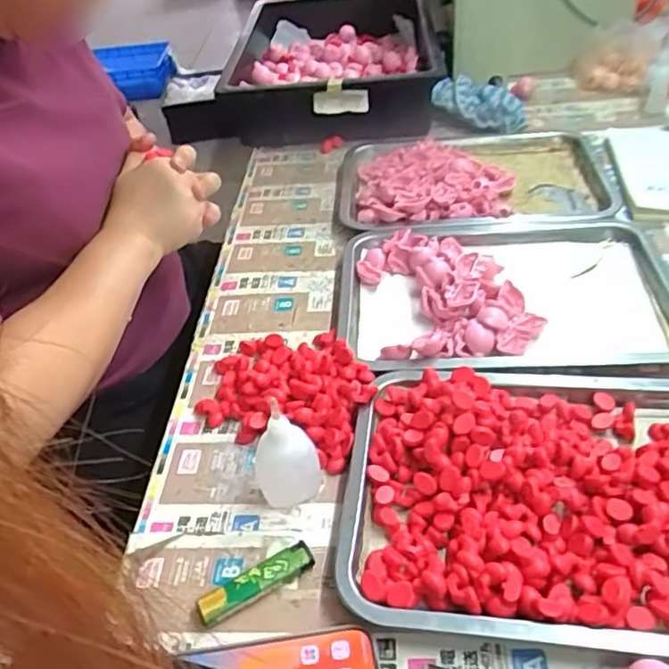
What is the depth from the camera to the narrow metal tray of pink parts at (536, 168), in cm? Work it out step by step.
Edge pixels: (337, 190), (608, 178)
Actual size across the line of sight ~ 33.3 cm
Size in the image = sqrt((608 - 337)**2 + (190 - 178)**2) = 271 px
Focal length ~ 620 px
Depth = focal length * actual size / size in the image = 620 * 33.3 / 271 = 76.2 cm
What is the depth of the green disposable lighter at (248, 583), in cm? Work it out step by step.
Edge pixels: (199, 615), (311, 551)
Actual size across the line of sight ~ 8.5 cm
Size in the image = sqrt((311 - 199)**2 + (615 - 551)**2) = 129 px
Depth = focal length * actual size / size in the image = 620 * 8.5 / 129 = 40.9 cm
